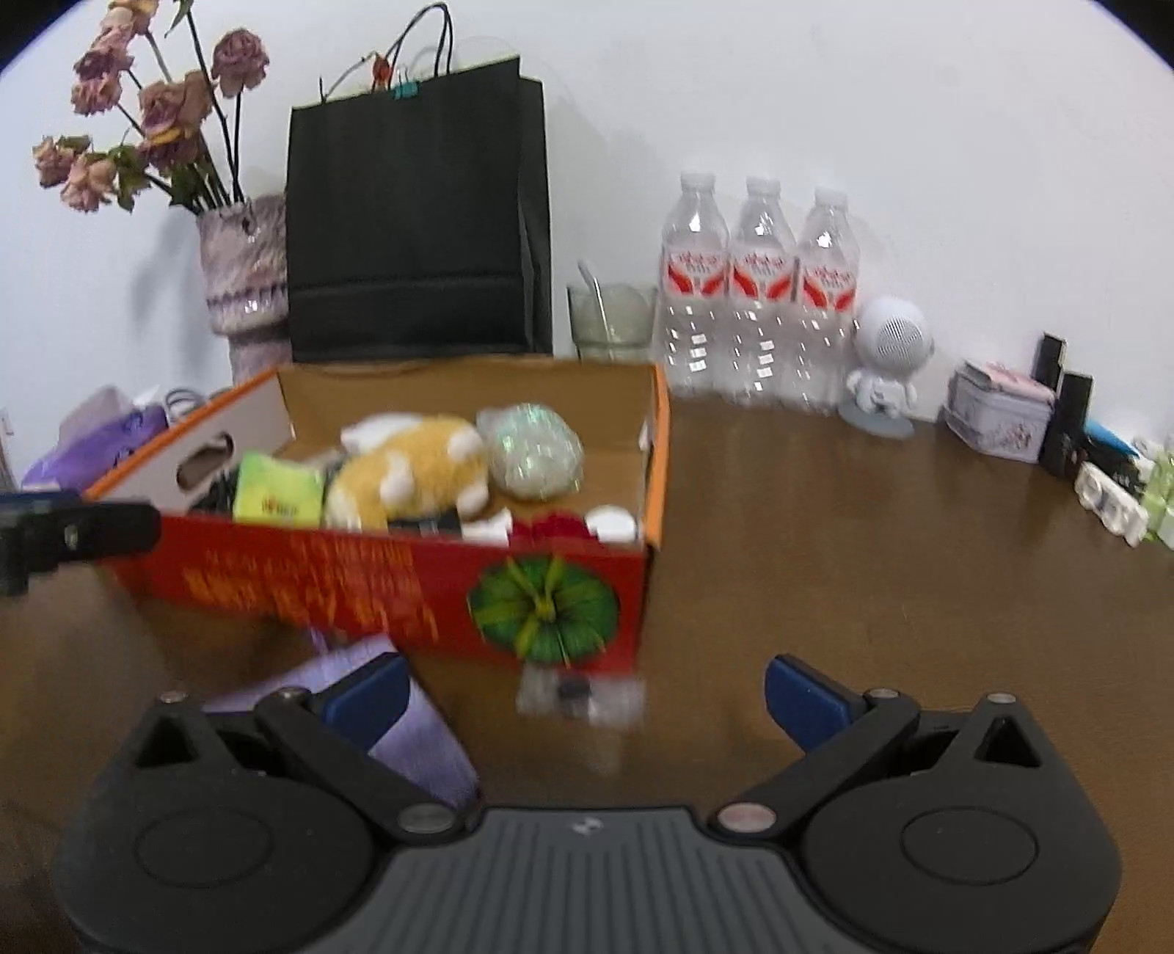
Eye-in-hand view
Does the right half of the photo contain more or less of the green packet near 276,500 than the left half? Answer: Less
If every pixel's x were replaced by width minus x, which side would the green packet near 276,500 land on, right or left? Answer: Right
